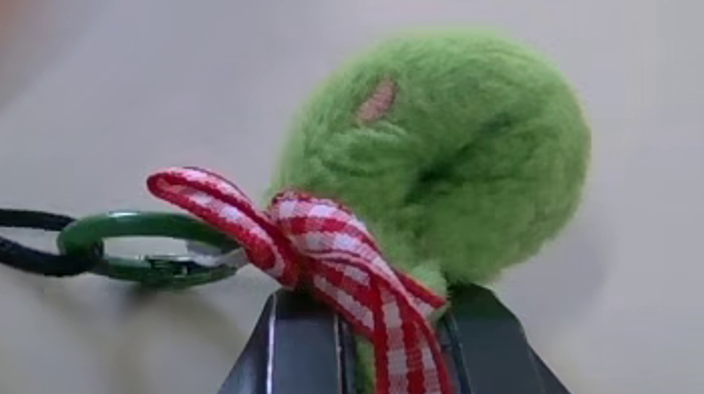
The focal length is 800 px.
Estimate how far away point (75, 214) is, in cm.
11.6
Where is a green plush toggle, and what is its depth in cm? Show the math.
Location: (453, 151)
Opposite edges: (335, 76), (563, 222)
Size in the image = √((563 - 335)² + (222 - 76)²) = 271 px
Real size ≈ 3.3 cm
Depth = focal length · real size / size in the image = 800 · 3.3 / 271 = 9.7 cm
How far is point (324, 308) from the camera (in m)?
0.078
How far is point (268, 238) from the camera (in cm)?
8.0
